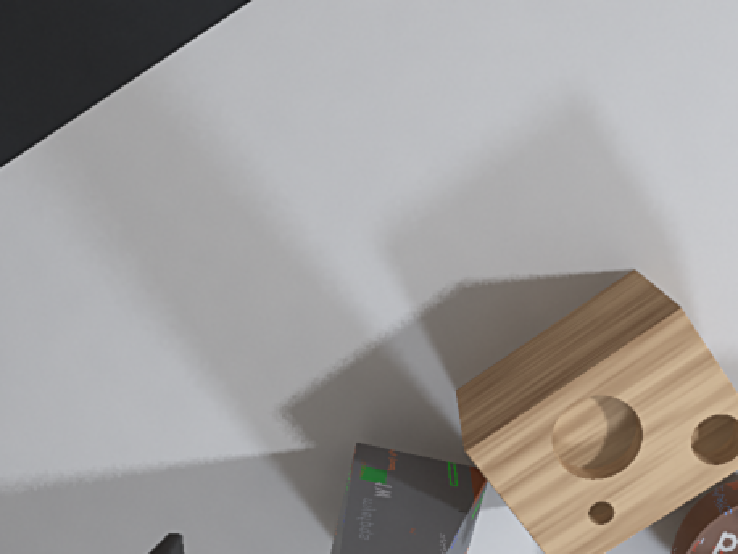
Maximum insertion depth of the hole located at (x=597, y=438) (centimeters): 0.9
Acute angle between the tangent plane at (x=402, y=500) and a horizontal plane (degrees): 90
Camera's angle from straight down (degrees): 14
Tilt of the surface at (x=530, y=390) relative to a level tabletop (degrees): 90
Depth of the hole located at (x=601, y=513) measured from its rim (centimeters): 0.8
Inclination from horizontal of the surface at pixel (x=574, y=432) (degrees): 0
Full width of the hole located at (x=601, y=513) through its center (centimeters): 1.0
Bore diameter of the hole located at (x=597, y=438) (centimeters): 3.5
